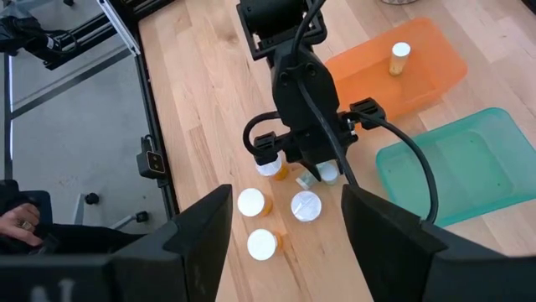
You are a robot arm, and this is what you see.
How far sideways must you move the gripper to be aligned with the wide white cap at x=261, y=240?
Left by 20 mm
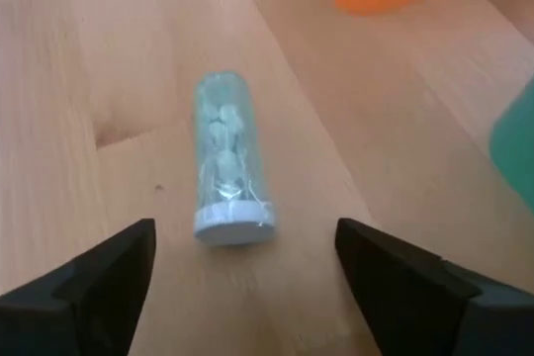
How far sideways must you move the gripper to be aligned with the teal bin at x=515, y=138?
Right by 84 mm
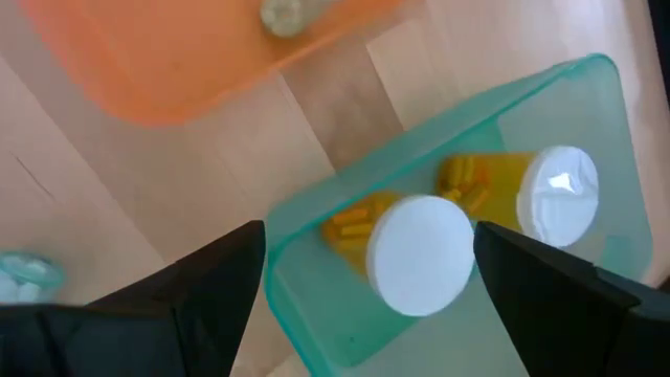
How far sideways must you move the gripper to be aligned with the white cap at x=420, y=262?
Right by 22 mm
